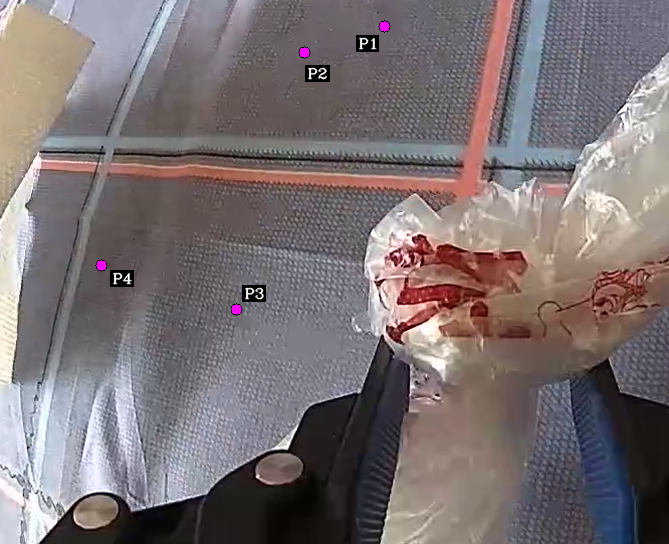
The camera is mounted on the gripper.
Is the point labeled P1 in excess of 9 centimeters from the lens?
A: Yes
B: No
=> A
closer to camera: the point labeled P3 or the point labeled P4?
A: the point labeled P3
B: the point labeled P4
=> A
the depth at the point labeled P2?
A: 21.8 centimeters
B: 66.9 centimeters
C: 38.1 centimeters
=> A
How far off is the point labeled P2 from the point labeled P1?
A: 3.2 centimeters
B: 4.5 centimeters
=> A
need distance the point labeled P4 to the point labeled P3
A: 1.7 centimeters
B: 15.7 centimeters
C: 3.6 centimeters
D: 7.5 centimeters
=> D
